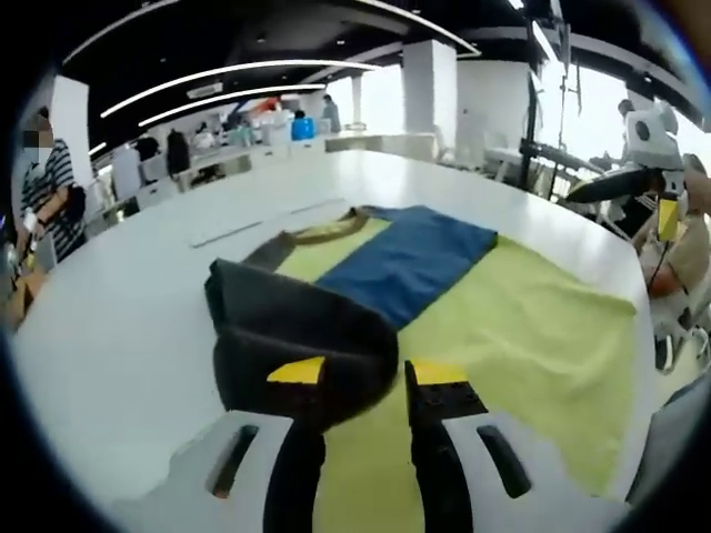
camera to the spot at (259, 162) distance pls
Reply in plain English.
Its depth is about 1.890 m.
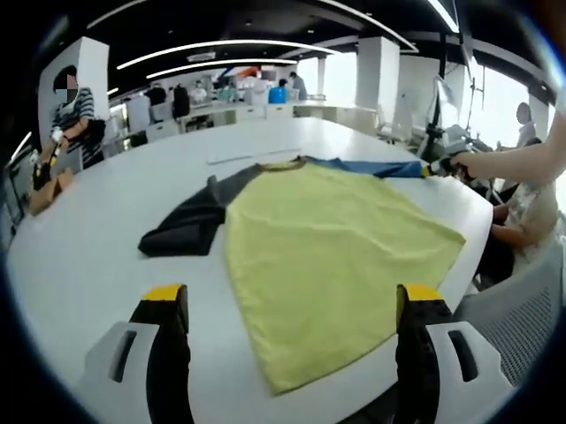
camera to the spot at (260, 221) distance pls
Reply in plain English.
Its depth is about 0.294 m.
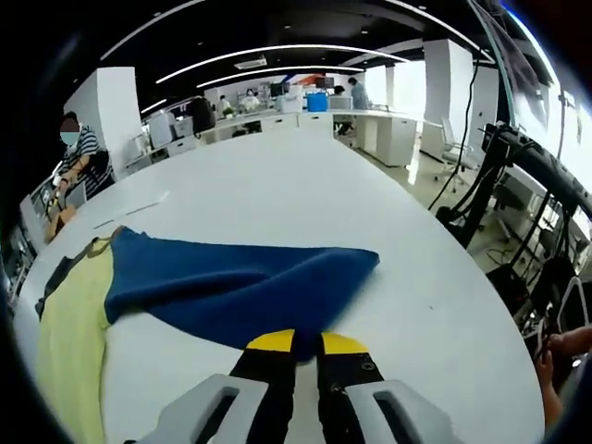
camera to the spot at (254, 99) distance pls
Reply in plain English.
Its depth is about 4.349 m.
